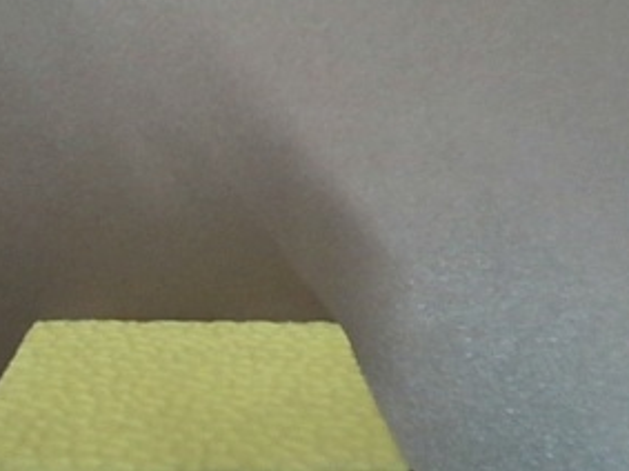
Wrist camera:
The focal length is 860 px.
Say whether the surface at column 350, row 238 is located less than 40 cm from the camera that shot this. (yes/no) yes
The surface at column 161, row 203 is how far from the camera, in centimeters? Measured from the camera, the surface at column 161, row 203 is 16.1 cm away.
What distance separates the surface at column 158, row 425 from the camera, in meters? Relative to the camera, the surface at column 158, row 425 sits at a depth of 0.123 m.
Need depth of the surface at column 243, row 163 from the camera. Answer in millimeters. The range from the camera to the surface at column 243, row 163 is 162 mm.
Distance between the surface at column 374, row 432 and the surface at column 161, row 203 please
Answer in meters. A string stretched from the surface at column 374, row 432 to the surface at column 161, row 203 would measure 0.061 m.
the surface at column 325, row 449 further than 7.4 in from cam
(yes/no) no
